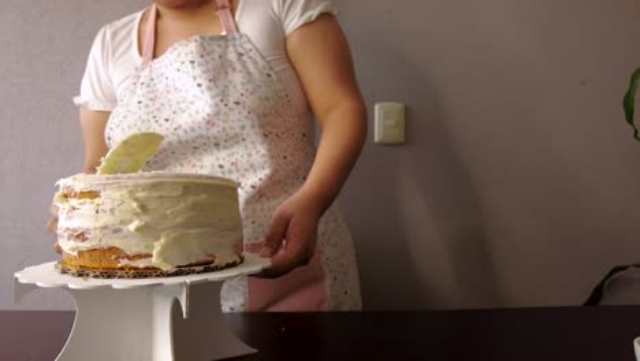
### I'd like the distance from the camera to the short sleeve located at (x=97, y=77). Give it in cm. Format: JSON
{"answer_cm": 203.8}

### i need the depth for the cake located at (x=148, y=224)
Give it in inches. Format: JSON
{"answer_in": 55.0}

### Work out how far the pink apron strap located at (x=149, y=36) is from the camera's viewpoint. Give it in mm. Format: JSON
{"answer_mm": 1966}

